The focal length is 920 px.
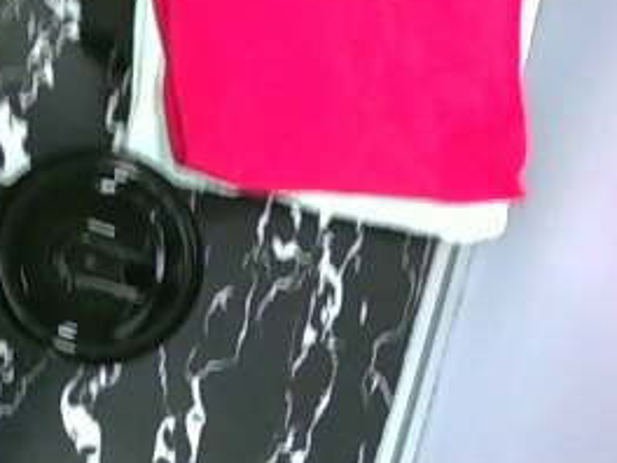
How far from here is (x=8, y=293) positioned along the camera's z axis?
352mm

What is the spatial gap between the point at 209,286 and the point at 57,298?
132 mm

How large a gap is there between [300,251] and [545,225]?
6.58 inches

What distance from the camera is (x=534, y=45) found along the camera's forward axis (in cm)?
67.7

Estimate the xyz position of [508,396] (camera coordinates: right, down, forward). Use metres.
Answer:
(0.119, 0.099, 0.558)

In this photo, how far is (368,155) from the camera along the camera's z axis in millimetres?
490

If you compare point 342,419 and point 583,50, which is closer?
point 342,419

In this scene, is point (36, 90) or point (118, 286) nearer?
point (118, 286)

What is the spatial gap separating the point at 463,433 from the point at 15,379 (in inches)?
10.85

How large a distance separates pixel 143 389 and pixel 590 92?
341 mm

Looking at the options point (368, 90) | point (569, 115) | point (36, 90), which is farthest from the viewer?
point (569, 115)

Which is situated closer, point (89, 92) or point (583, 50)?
point (89, 92)

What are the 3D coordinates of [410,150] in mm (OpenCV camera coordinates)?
(52, -41, 508)

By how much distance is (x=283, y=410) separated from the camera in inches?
19.94

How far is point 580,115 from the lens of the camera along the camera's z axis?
2.007ft

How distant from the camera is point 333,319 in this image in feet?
1.740

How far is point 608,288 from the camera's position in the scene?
1.753 feet

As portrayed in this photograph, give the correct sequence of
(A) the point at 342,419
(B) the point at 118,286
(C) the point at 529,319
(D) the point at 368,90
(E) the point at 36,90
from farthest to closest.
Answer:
(C) the point at 529,319 → (A) the point at 342,419 → (D) the point at 368,90 → (E) the point at 36,90 → (B) the point at 118,286

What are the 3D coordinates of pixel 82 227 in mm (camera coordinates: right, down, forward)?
(-94, -2, 376)

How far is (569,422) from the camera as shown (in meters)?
0.517

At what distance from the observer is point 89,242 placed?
1.246 feet

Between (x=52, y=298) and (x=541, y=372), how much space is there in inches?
12.03

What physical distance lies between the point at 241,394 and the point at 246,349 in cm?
2.4
